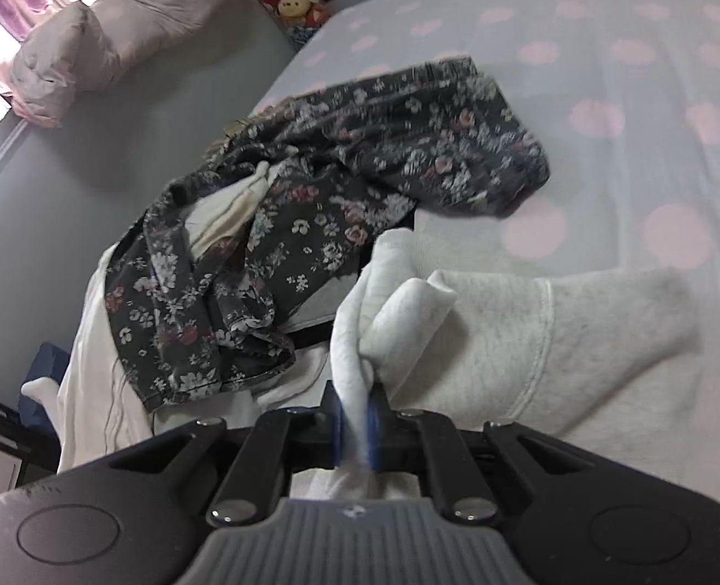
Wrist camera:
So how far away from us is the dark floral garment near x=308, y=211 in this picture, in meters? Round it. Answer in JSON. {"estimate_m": 0.44}
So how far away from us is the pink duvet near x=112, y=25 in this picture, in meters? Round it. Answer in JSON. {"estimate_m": 1.00}
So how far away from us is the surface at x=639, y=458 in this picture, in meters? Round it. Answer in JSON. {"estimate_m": 0.23}
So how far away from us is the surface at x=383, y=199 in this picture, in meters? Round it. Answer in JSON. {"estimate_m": 0.46}
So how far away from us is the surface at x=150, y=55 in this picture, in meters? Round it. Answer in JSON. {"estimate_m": 1.21}
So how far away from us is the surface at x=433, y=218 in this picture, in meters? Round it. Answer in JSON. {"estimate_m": 0.44}
